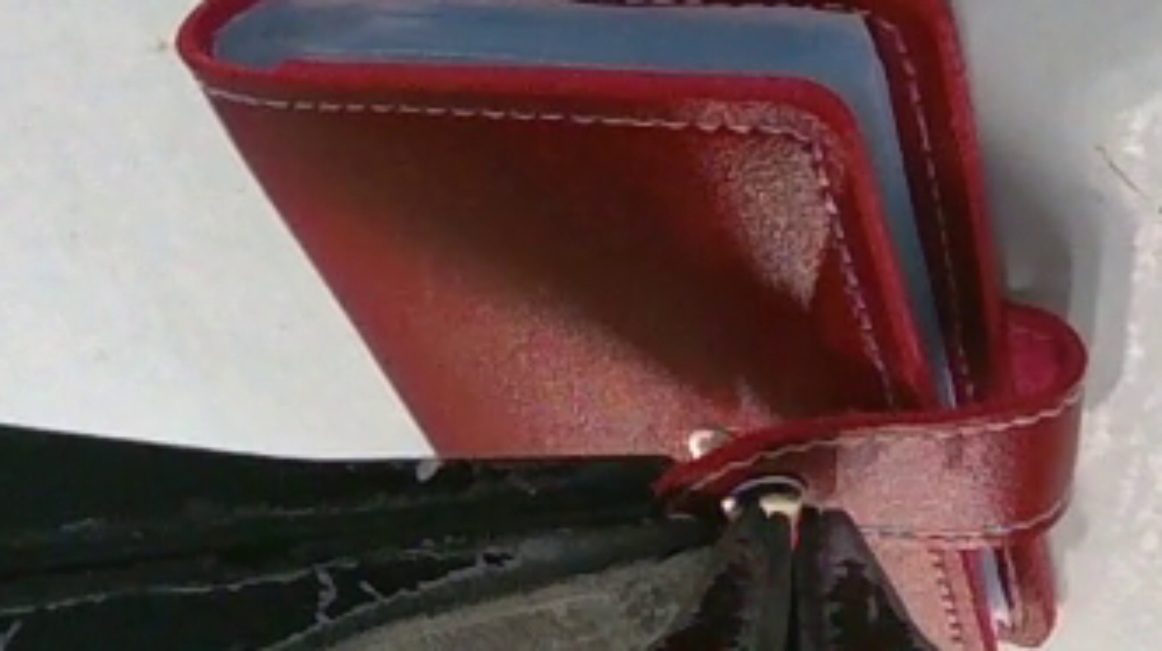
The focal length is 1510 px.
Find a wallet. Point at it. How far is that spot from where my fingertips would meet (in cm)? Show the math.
Where the fingertips would meet: pixel (794, 537), depth ~ 14.9 cm
Wallet: pixel (617, 166), depth ~ 12.9 cm
Forward = object depth - fingertip depth = 12.9 - 14.9 = -2.0 cm
Right of the fingertips ~ -1.5 cm
Down from the fingertips ~ -3.4 cm
Straight-line distance = sqrt(forward**2 + right**2 + down**2) = sqrt((-2.0)**2 + (-1.5)**2 + (-3.4)**2) = 4.2 cm
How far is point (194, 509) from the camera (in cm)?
12.1
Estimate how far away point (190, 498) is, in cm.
12.2
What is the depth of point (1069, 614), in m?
0.20
